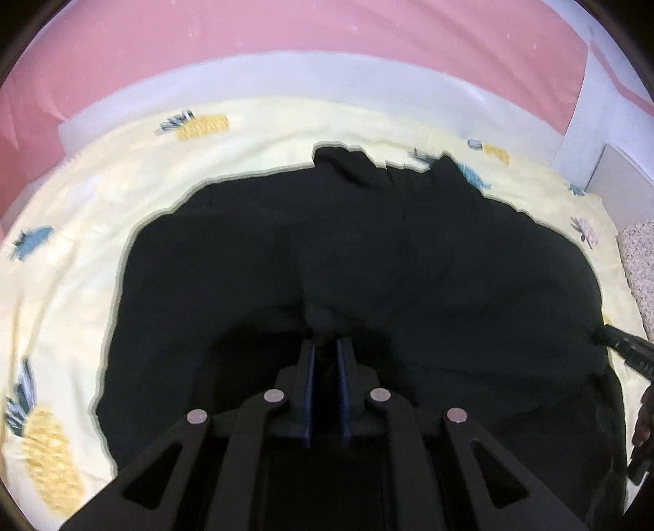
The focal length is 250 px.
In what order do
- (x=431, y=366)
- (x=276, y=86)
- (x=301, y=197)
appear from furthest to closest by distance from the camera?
(x=276, y=86) → (x=301, y=197) → (x=431, y=366)

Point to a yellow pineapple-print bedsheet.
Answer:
(82,244)

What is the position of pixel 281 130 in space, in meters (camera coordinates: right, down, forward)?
(-0.073, -0.256, 0.374)

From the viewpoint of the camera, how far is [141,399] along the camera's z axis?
10.1cm

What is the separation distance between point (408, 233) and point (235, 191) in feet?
0.53

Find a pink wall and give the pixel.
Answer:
[285,29]

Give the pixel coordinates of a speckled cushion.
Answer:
(640, 266)

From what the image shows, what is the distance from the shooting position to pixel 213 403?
107 mm

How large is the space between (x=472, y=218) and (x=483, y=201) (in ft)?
0.21

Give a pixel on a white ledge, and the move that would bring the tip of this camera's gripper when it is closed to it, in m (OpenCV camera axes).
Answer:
(327, 77), offset (0.008, -0.488, 0.300)

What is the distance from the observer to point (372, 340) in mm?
136

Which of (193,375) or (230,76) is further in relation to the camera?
(230,76)

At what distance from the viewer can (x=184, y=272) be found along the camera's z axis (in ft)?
0.48

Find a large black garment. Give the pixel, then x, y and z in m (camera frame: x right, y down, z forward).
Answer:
(368, 253), at (0.031, -0.019, 0.177)

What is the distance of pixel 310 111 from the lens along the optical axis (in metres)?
0.44

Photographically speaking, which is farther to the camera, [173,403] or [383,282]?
[383,282]

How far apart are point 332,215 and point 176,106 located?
568 mm

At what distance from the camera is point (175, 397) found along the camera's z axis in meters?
0.11

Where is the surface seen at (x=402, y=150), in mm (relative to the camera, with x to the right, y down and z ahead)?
(139, -231, 390)

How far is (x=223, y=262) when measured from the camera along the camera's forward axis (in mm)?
155

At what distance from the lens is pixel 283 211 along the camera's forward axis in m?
0.20

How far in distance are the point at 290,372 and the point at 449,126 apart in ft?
2.29
